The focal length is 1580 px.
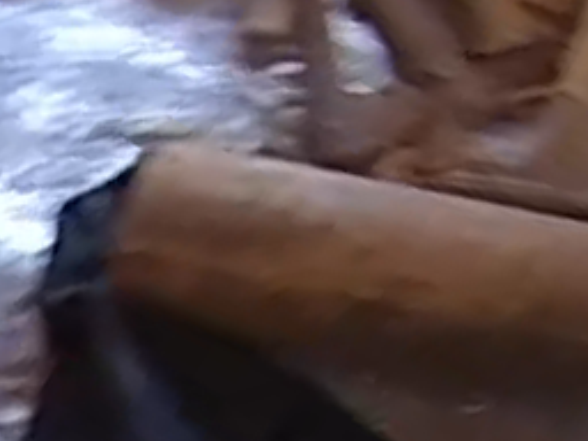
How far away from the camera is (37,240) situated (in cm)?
84.9

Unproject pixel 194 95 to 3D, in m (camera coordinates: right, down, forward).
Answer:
(-0.056, -0.071, 0.919)

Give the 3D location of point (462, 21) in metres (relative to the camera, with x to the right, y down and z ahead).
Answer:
(0.100, -0.118, 0.941)

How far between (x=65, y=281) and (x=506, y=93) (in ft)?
0.93

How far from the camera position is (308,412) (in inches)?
29.85

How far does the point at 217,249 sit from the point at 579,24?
305mm

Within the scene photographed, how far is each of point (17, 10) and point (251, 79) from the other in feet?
0.49

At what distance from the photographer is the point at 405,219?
0.74m

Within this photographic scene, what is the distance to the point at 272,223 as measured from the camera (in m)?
0.73

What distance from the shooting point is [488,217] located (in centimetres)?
75.1

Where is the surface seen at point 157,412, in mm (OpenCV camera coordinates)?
(-61, 87, 725)

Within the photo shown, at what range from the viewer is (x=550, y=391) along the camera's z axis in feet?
2.46

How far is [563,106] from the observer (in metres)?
0.90

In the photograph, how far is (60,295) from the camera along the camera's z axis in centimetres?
78.7

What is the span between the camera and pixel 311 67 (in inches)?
36.68
